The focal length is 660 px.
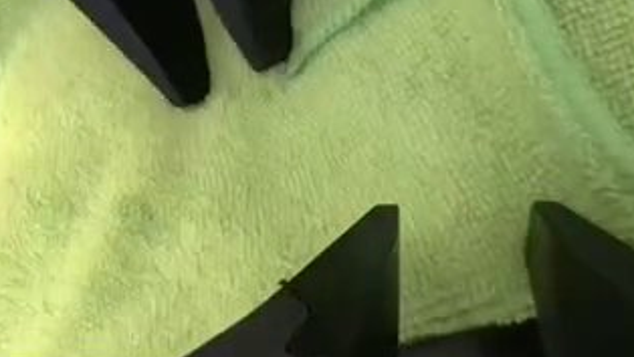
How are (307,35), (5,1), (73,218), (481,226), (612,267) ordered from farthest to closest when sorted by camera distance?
(5,1), (73,218), (307,35), (481,226), (612,267)

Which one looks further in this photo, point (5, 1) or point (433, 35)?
point (5, 1)

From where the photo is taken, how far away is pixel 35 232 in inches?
7.39

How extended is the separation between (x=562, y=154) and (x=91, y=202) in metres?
0.123

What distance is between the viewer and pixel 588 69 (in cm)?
10.7

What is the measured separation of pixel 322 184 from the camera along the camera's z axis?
5.32 inches

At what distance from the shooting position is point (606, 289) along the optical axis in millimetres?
72

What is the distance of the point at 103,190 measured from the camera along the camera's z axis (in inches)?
6.92

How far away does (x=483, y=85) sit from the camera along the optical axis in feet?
0.369

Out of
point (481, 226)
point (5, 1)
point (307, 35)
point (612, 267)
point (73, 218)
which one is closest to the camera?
point (612, 267)

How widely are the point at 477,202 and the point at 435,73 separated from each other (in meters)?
0.026

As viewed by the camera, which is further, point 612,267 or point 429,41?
point 429,41

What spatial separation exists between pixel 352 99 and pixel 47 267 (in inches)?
3.88

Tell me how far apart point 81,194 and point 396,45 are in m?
0.098

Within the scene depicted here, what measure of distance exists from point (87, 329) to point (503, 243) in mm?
107

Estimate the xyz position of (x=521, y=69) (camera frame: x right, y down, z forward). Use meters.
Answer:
(0.035, -0.018, 0.107)

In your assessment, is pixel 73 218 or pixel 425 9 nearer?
pixel 425 9

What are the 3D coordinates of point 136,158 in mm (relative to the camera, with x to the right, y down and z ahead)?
(-45, -6, 172)

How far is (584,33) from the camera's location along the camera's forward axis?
10.8cm

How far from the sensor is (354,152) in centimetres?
13.1

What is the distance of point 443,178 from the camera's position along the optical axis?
0.117 metres

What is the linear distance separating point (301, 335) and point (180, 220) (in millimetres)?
98

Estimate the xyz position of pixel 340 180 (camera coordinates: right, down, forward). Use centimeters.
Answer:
(0.5, 0.0, 13.2)
